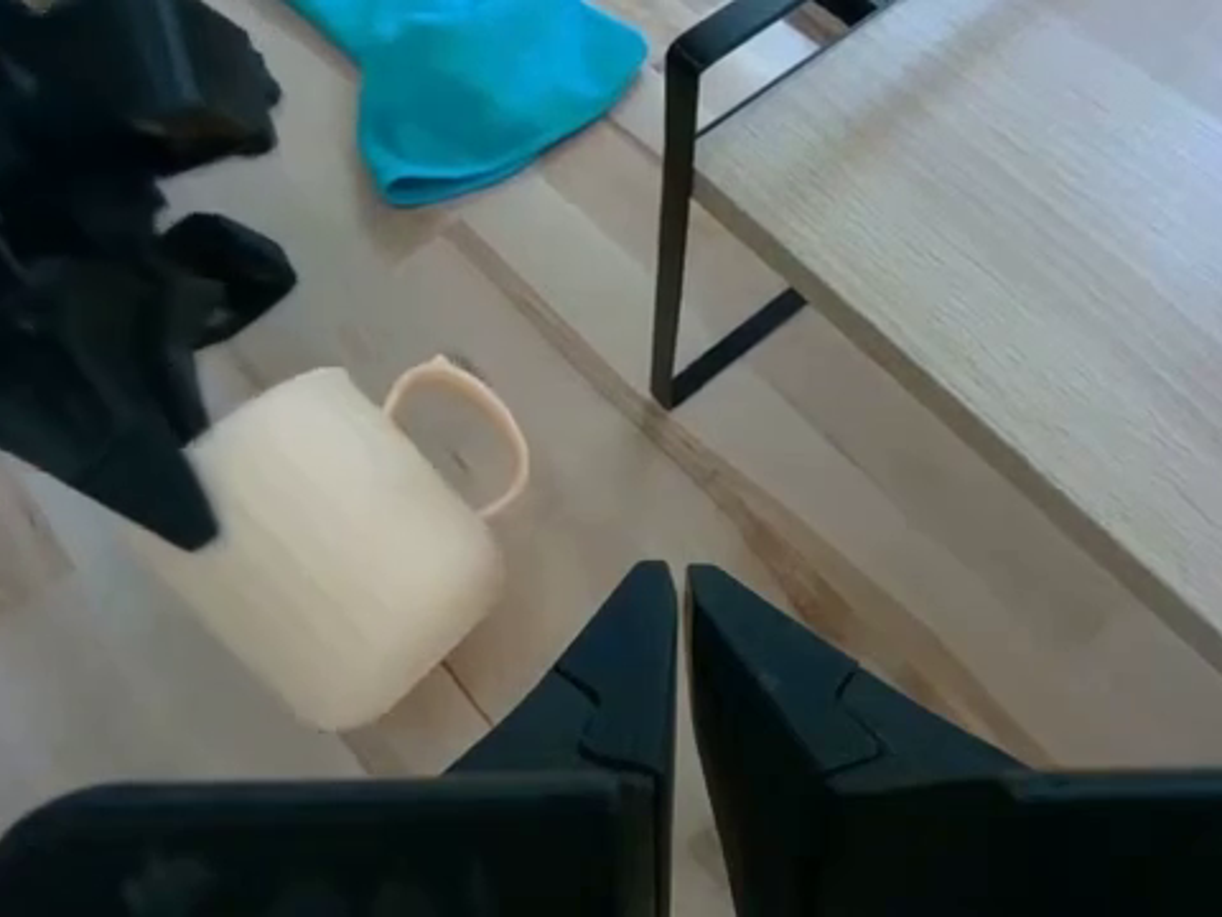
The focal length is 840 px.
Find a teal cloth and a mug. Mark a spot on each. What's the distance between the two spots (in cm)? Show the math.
Teal cloth: at (495, 75), depth ≈ 39.7 cm
Mug: at (342, 584), depth ≈ 23.5 cm
Offset across the image ≈ 21.9 cm
Depth offset = 39.7 − 23.5 = 16.2 cm
Straight-line distance = √(offset across the image² + depth offset²) = √(21.9² + 16.2²) = 27.2 cm
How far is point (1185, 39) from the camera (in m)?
0.231
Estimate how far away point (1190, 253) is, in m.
0.204
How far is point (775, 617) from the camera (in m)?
0.089
